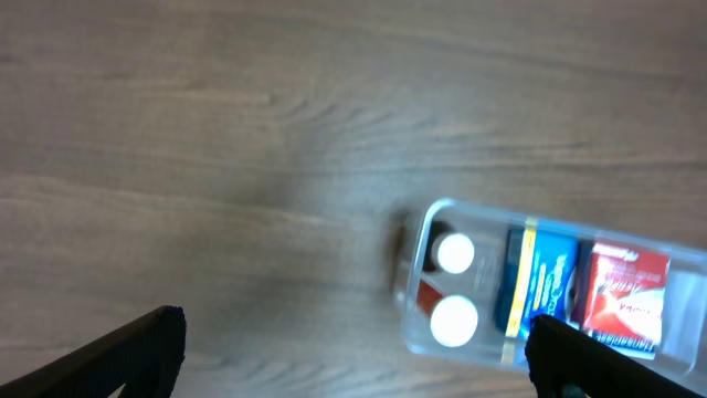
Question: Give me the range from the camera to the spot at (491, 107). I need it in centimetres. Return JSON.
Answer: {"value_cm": 41.2}

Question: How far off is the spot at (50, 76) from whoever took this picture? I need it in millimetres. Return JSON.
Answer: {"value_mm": 365}

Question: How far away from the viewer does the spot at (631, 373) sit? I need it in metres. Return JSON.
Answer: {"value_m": 0.063}

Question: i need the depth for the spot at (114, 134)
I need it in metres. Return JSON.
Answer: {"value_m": 0.370}

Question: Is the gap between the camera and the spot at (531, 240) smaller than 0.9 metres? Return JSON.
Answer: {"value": true}

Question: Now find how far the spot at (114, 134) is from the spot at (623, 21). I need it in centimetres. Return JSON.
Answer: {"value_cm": 59.9}

